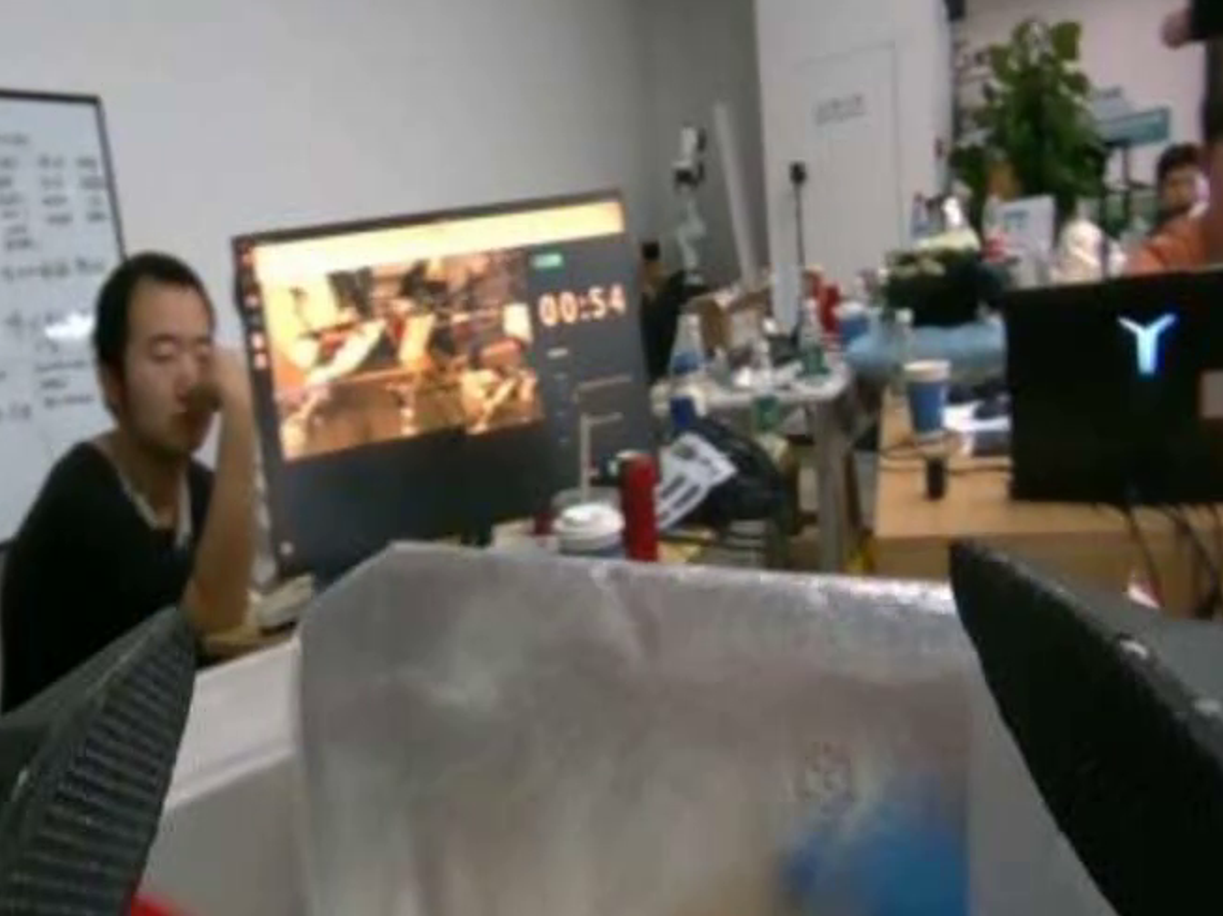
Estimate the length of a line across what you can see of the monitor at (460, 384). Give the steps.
Real size ≈ 60.8 cm
Opposite edges: (259, 409), (642, 362)
Apparent size = √((642 - 259)² + (409 - 362)²) = 386 px
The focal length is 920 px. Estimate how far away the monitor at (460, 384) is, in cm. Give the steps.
Depth = focal length × real size / apparent size = 920 × 60.8 / 386 = 144.9 cm
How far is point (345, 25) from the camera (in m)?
3.725
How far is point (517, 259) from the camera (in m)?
1.425
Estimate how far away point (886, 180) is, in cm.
529.3
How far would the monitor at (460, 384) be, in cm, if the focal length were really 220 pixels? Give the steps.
Depth = focal length × real size / apparent size = 220 × 60.8 / 386 = 34.7 cm
